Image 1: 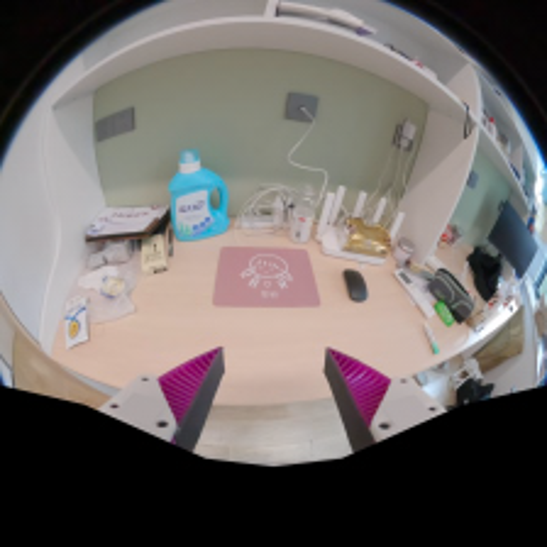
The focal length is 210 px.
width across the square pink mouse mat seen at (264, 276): 26.2 centimetres
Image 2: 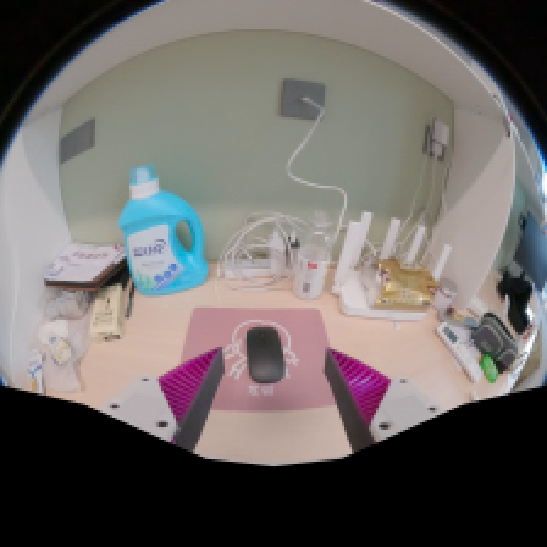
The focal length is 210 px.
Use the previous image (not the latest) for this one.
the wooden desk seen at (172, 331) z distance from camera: 42.2 centimetres
